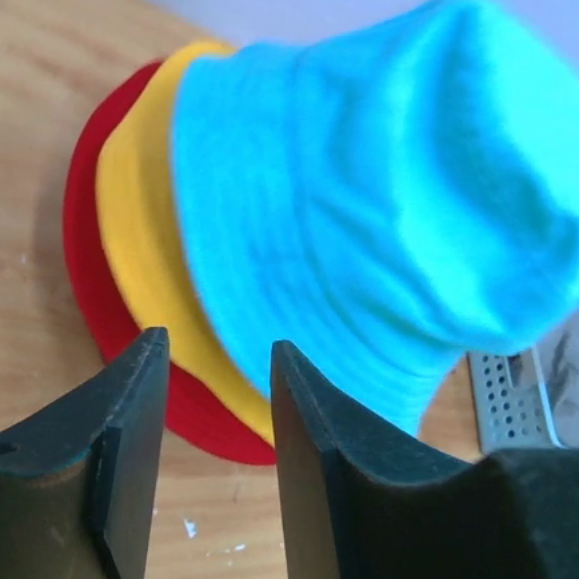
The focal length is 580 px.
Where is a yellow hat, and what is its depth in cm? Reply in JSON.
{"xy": [134, 167], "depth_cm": 25.3}
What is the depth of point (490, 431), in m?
0.611
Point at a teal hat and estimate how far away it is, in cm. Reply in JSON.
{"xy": [404, 194], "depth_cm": 21.6}
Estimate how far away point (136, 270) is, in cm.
25.4
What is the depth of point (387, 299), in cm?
22.6
